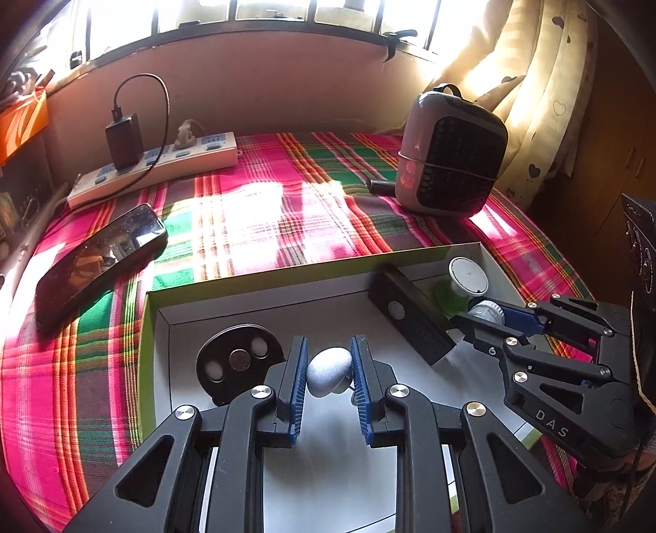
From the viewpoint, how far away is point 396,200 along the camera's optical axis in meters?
0.270

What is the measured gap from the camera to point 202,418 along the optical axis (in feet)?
0.221

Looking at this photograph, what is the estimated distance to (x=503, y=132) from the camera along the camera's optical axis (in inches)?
7.00

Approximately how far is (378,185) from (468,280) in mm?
165

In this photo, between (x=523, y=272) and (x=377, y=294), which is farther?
(x=523, y=272)

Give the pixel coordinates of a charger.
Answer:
(124, 142)

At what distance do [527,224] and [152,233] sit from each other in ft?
1.637

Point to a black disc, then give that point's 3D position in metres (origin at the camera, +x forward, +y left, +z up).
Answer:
(238, 361), at (0.113, 0.044, -0.040)

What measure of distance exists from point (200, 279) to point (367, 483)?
167mm

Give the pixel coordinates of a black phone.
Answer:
(99, 263)

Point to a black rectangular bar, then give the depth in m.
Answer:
(414, 320), 0.141 m

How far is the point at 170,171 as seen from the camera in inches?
9.56

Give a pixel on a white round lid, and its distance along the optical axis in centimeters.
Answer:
(468, 276), 15.6 centimeters

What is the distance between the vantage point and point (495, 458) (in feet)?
0.155

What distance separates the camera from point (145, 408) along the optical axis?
3.14 inches

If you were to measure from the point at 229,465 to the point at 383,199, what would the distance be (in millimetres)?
268

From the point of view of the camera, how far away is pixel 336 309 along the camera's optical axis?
6.44 inches

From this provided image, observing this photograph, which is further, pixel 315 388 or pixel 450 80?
pixel 450 80

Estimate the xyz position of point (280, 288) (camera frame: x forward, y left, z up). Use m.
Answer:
(0.146, 0.028, -0.006)

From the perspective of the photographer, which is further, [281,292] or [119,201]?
[119,201]

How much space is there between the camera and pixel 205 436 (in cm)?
6.2

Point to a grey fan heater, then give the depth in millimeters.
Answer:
(449, 158), 197 millimeters

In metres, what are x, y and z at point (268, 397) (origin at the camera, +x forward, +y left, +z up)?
(0.076, 0.020, -0.039)
